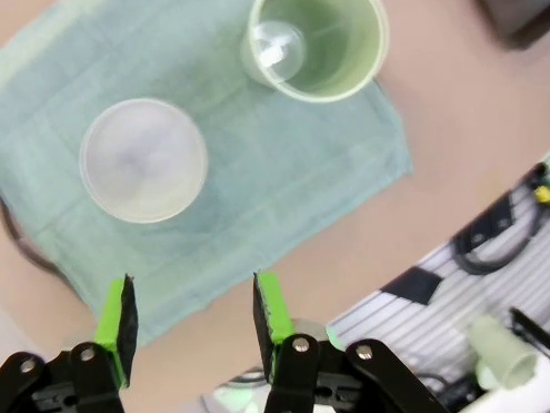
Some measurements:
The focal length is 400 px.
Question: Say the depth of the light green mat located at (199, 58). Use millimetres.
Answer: 384 millimetres.

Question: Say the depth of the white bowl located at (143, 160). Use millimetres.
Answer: 407 millimetres.

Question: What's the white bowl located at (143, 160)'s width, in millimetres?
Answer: 125 millimetres.

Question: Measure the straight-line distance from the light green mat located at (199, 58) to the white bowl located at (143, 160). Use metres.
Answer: 0.117 metres.

